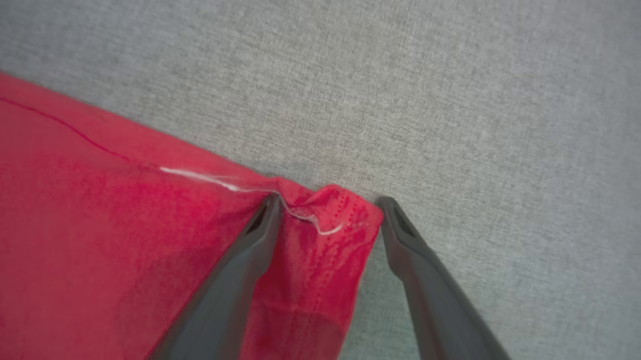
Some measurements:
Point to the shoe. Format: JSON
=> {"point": null}
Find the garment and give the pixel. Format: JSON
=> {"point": [99, 200]}
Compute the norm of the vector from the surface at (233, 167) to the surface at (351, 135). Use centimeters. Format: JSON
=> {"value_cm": 4.8}
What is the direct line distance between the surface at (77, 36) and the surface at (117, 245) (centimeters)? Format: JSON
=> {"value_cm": 8.0}
